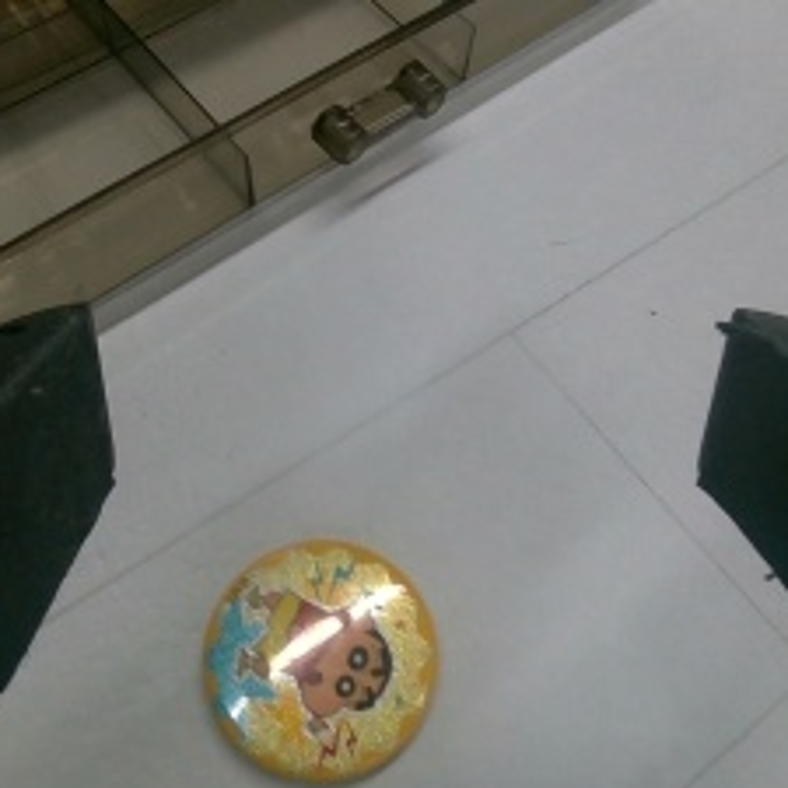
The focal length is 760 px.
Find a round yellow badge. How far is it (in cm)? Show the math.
Location: (323, 653)
Edge pixels: (239, 579), (405, 745)
Size in the image = √((405 − 239)² + (745 − 579)²) = 235 px
Real size ≈ 4.3 cm
Depth = focal length × real size ÷ size in the image = 760 × 4.3 ÷ 235 = 13.9 cm
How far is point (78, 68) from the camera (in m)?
0.209
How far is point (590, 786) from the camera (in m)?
0.137
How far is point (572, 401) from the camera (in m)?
0.171
